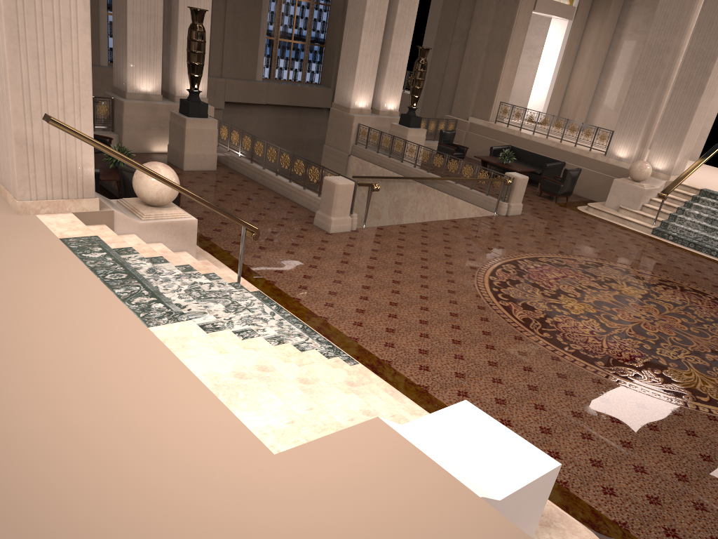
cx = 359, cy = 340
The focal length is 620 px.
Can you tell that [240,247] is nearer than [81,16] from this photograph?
No

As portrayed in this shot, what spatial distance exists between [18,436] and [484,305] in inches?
249

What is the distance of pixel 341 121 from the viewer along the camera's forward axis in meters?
16.0

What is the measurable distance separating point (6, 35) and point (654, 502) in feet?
21.6

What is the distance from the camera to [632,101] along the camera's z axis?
594 inches

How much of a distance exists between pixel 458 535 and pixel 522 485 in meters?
0.85

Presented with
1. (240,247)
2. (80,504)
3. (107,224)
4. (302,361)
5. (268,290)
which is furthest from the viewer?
(268,290)

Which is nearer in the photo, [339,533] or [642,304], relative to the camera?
[339,533]

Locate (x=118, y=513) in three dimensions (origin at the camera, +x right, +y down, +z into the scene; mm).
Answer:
(-1076, 772, 2760)

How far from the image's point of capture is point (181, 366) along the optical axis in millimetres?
3912

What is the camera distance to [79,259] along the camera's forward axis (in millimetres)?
5089

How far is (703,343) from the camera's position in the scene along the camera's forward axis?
8.49 m

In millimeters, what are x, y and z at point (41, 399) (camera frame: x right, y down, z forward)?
(-1736, 324, 3380)

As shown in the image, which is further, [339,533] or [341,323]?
[341,323]

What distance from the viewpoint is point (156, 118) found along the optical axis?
40.6ft

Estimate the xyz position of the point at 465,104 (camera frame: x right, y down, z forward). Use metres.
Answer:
(3.23, -7.18, 18.79)

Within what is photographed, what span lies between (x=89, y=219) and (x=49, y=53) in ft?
4.97

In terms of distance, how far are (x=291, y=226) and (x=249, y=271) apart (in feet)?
7.20

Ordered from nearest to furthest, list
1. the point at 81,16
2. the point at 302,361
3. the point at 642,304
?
1. the point at 302,361
2. the point at 81,16
3. the point at 642,304

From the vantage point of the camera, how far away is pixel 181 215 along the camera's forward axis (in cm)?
691

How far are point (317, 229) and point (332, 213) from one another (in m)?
0.37

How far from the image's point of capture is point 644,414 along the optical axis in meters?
6.41

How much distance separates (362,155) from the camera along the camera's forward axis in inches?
619
